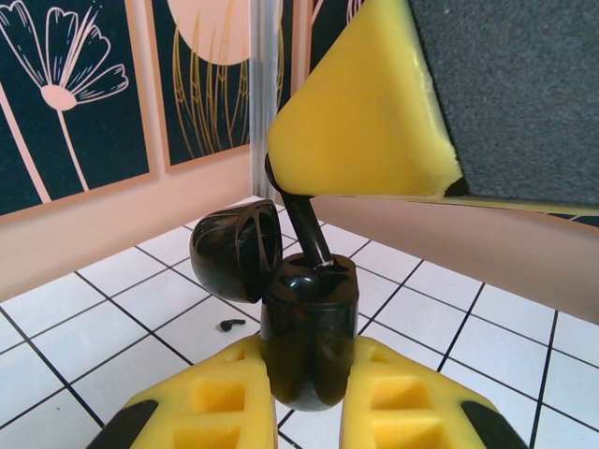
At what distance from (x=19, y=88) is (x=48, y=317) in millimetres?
286

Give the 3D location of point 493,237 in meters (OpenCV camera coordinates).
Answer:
(0.326, 0.017, 0.613)

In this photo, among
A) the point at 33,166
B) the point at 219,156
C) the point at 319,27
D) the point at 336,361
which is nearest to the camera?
the point at 336,361

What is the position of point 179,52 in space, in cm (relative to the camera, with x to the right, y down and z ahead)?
(-19.5, -28.6, 60.4)

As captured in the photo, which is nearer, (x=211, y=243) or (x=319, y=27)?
(x=211, y=243)

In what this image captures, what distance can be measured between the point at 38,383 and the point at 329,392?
434 millimetres

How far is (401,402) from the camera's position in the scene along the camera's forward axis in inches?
2.75

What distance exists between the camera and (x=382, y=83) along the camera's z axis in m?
0.058

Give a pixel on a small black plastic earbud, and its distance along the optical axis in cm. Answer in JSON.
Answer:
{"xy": [309, 234], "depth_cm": 8.5}

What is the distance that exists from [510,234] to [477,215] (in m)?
0.057

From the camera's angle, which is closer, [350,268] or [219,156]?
[350,268]

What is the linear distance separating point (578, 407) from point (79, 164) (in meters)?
0.687

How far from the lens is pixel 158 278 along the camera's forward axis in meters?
0.553

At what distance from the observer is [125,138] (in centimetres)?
57.5

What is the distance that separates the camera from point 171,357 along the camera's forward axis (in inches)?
16.62

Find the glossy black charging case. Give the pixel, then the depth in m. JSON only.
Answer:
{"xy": [309, 327], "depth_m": 0.072}

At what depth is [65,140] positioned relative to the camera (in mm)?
504

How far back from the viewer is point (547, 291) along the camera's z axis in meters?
0.591

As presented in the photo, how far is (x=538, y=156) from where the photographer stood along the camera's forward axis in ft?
0.169
